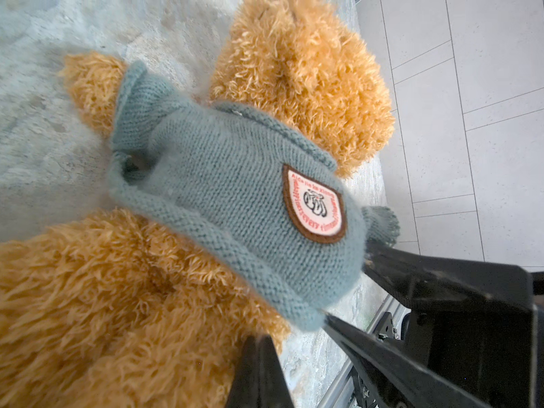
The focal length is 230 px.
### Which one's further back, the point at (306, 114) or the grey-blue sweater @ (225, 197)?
the point at (306, 114)

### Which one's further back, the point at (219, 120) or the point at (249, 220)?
the point at (219, 120)

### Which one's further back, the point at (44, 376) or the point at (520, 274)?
the point at (520, 274)

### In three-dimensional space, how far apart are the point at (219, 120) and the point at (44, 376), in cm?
11.6 centimeters

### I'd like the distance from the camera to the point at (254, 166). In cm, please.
9.9 centimeters

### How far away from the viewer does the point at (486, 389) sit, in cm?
10.7 centimeters

